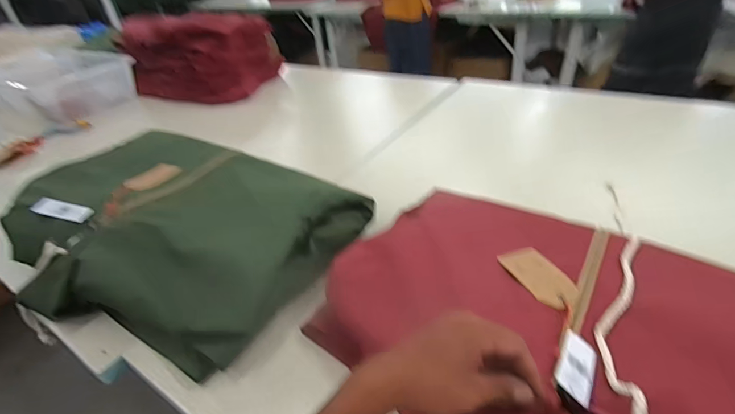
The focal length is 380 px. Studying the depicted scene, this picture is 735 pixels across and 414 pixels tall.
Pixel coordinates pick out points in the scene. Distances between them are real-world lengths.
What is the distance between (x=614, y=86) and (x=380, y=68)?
1.41m

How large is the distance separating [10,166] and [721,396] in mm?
1448

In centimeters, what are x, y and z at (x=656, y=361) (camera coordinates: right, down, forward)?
(28.9, 15.5, 37.8)

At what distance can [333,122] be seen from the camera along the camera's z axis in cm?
158.0

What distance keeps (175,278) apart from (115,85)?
113.4 cm

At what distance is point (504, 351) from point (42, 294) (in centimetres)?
62.1

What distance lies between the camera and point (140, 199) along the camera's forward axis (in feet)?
1.99

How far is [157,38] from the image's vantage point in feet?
4.15

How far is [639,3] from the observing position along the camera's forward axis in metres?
1.72

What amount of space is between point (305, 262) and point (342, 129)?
1.10m

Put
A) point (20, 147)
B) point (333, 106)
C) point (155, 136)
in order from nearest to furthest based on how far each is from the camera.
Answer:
1. point (155, 136)
2. point (20, 147)
3. point (333, 106)

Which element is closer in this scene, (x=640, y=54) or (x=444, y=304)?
(x=444, y=304)

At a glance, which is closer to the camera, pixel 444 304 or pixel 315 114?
pixel 444 304

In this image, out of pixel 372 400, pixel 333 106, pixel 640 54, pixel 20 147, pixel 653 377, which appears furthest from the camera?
pixel 640 54

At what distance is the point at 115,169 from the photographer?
0.79 metres

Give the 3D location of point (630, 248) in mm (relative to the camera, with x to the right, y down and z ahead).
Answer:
(345, 54, 498)

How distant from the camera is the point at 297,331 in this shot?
1.610ft

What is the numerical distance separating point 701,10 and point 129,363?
2.23 m

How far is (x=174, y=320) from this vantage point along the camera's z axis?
465 mm

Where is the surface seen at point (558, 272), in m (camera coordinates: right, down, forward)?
(0.243, 0.083, 0.479)

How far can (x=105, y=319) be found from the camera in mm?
539

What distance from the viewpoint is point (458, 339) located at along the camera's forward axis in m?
0.29

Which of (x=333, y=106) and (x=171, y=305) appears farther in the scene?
(x=333, y=106)
